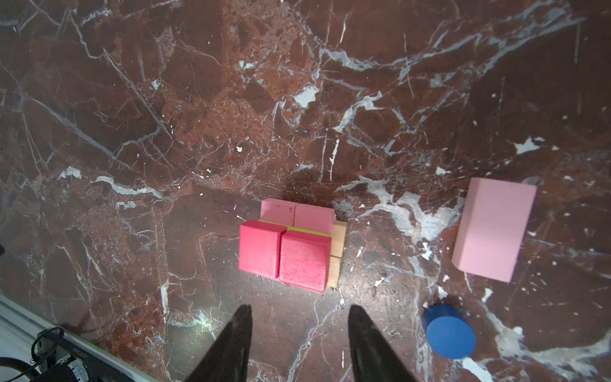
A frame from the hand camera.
Side of the gripper the blue disc is on (as seen in the image): right
When the pink bar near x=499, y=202 and the red cube near x=304, y=248 are compared, the object farther from the robot's fingertips is the pink bar.
In this shot, the vertical image direction of the blue disc with respect to the red cube near x=304, y=248 is down.
